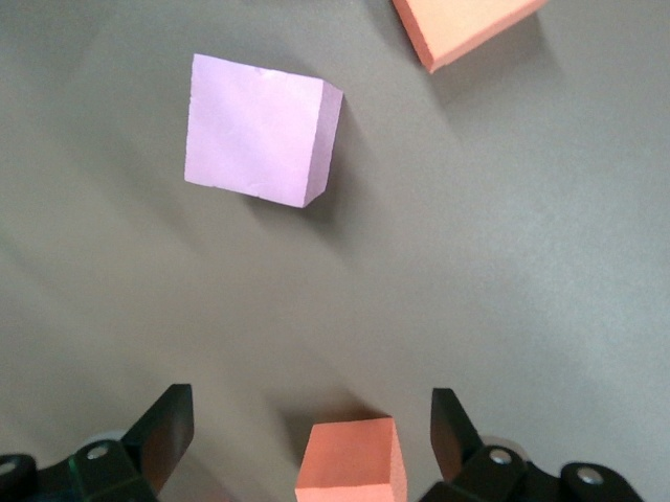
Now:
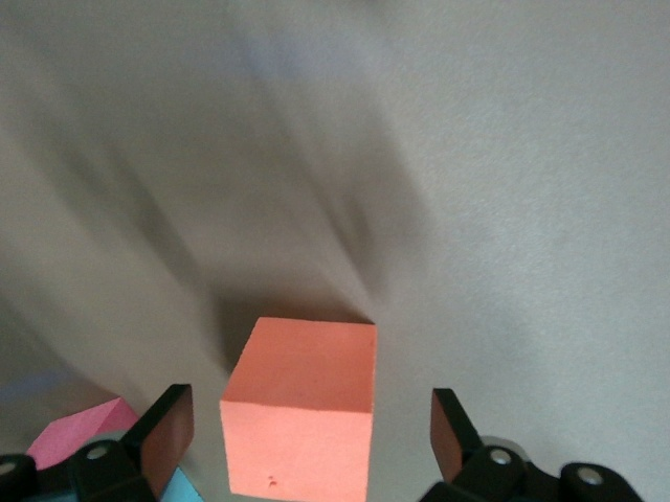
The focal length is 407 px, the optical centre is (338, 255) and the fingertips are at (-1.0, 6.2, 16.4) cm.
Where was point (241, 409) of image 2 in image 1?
[308, 493]
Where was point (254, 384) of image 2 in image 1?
[315, 474]
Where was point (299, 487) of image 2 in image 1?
out of view
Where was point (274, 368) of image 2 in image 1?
[326, 461]
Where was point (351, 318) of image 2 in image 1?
[374, 415]
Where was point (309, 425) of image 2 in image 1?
[351, 497]
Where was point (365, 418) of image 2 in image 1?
[387, 488]
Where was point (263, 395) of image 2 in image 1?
[321, 481]
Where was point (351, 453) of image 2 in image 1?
out of view
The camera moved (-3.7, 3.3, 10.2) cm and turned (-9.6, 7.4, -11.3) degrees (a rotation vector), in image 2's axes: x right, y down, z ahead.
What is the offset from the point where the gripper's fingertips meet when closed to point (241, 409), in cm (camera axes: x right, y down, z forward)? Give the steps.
Match in image 1: (308, 493)
Lens distortion: small, but there's too little parallax to triangulate reliably
Depth by eye ~ 15.9 cm
Right of the camera = (x - centre x) * depth / focal length = (241 - 338) * 15.9 / 407 = -3.8 cm
Down from the camera = (y - centre y) * depth / focal length = (409 - 255) * 15.9 / 407 = 6.0 cm
From the fingertips = (right, down, depth) - fingertips = (-3.8, 6.0, 15.9) - (-1.0, 6.2, 16.4) = (-2.8, -0.2, -0.5) cm
Is that point where the fingertips would close? maybe
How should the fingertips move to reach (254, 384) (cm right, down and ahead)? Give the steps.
Match in image 1: (315, 474)
Lens distortion: small, but there's too little parallax to triangulate reliably
Depth by eye ~ 16.6 cm
Right of the camera = (x - centre x) * depth / focal length = (254 - 338) * 16.6 / 407 = -3.4 cm
Down from the camera = (y - centre y) * depth / focal length = (384 - 255) * 16.6 / 407 = 5.3 cm
From the fingertips = (right, down, depth) - fingertips = (-3.4, 5.3, 16.6) - (-1.0, 6.2, 16.4) = (-2.4, -0.9, 0.2) cm
Is that point where the fingertips would close? maybe
